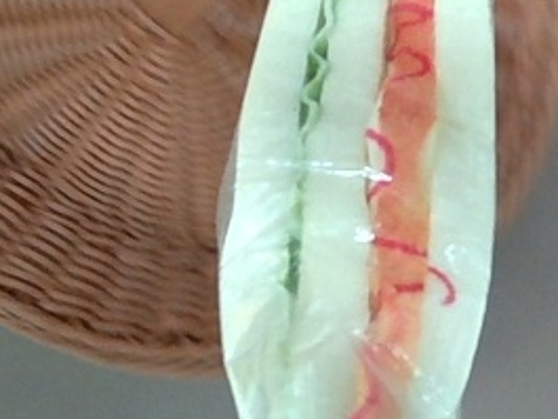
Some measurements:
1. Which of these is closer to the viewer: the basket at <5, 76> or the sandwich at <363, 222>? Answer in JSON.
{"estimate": "sandwich"}
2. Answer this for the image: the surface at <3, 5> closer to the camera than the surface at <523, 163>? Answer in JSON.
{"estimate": false}
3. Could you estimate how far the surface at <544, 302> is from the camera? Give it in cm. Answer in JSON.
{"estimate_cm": 35.5}
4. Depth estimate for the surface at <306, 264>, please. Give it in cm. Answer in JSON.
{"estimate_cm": 13.9}
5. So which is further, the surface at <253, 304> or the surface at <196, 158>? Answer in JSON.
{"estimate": "surface at <196, 158>"}
